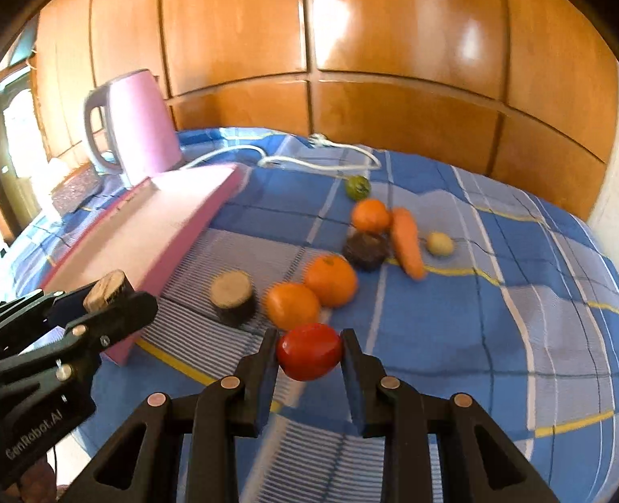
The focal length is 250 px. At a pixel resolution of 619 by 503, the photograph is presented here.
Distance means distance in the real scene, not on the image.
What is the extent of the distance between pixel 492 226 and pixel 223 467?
1.199 feet

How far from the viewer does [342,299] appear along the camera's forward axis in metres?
0.18

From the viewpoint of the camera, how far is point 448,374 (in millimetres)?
132

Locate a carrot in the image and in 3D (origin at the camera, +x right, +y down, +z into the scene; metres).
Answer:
(406, 241), at (0.091, -0.010, 0.219)

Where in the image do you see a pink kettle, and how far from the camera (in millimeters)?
(141, 129), 336 millimeters

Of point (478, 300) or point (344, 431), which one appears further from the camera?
point (478, 300)

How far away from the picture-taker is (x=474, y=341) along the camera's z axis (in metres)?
0.15

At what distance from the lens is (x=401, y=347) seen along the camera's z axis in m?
0.15

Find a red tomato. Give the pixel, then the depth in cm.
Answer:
[309, 352], 9.9 cm

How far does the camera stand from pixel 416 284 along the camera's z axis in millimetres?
200

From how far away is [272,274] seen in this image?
0.21m

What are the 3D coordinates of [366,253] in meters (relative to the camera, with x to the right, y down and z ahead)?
(0.048, 0.002, 0.206)

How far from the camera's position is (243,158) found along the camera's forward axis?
44.3 centimetres

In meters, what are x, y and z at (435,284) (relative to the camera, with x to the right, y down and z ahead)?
(0.113, 0.028, 0.200)

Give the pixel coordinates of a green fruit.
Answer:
(358, 187)

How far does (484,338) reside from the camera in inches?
5.87

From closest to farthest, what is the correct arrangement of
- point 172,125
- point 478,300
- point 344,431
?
point 344,431
point 478,300
point 172,125

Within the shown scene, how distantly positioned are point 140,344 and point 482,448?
0.22m

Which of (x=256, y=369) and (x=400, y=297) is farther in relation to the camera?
(x=400, y=297)

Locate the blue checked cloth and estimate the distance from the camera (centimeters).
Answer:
(456, 330), 16.1 centimeters

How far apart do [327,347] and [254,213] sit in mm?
222

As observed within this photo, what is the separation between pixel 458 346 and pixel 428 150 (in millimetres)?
420
